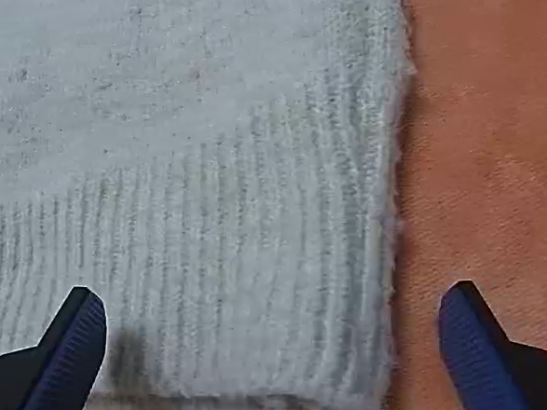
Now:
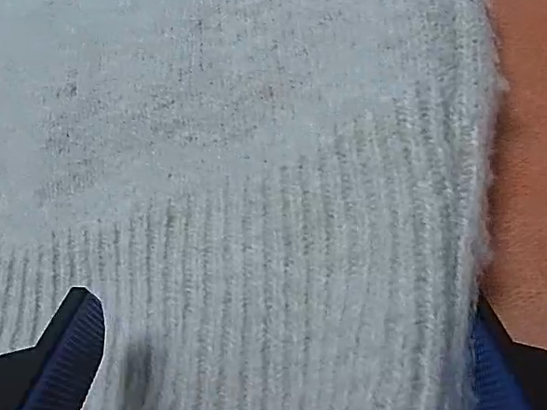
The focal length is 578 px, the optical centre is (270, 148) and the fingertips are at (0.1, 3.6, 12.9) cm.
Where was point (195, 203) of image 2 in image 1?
[126, 177]
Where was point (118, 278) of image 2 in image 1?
[56, 245]
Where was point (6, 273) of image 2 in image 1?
out of view
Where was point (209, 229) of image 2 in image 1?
[136, 200]
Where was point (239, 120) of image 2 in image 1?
[168, 101]
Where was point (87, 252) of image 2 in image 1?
[30, 222]
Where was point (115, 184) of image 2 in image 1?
[57, 160]
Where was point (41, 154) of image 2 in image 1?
out of view
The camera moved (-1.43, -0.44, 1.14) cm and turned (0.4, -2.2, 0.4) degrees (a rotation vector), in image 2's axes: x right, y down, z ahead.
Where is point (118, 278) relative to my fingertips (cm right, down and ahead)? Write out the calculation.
In image 1: (56, 245)
Lens distortion: too large to triangulate
Estimated depth ≈ 13.7 cm
Right of the camera ≈ -3.8 cm
Down from the camera ≈ 3.2 cm
From the fingertips = (right, down, depth) − fingertips = (-3.8, 3.2, 13.7) − (0.1, 3.6, 12.9) = (-3.9, -0.4, 0.8) cm
Between the fingers? maybe
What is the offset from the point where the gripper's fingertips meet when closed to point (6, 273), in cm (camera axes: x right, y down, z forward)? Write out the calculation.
In image 1: out of view, so can't triangulate
Estimated depth ≈ 15.1 cm
Right of the camera ≈ -7.6 cm
Down from the camera ≈ 3.6 cm
From the fingertips = (right, down, depth) − fingertips = (-7.6, 3.6, 15.1) − (0.1, 3.6, 12.9) = (-7.7, 0.0, 2.2) cm
Between the fingers? no
